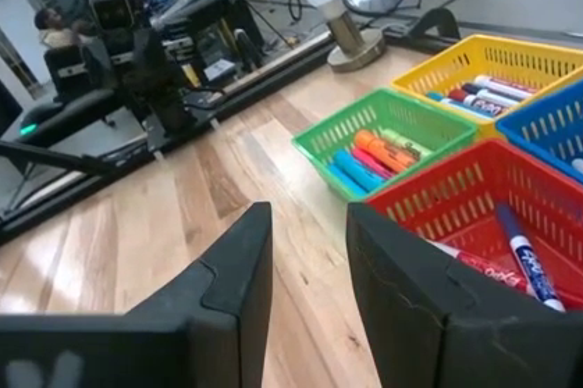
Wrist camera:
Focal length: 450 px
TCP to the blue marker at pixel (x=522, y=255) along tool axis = 0.136 m
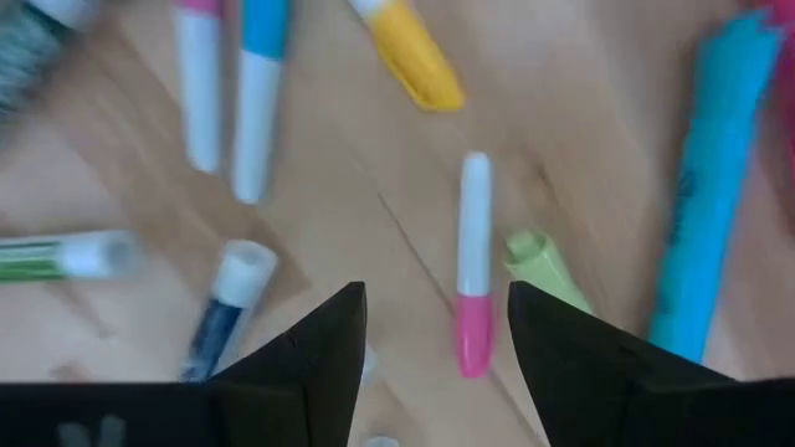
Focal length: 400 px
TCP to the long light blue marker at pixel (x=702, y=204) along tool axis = 0.027 m
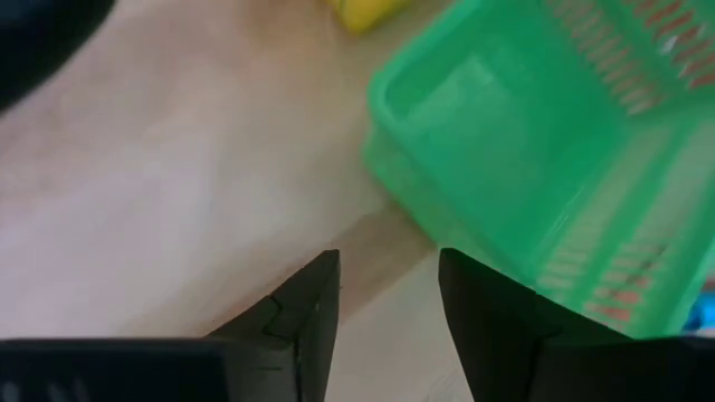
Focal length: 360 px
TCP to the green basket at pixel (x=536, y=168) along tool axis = 0.066 m
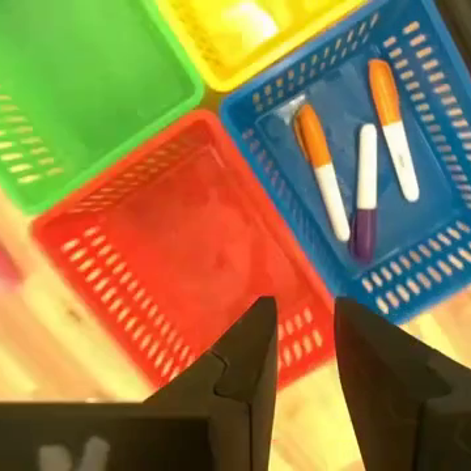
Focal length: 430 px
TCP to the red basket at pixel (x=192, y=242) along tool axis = 0.163 m
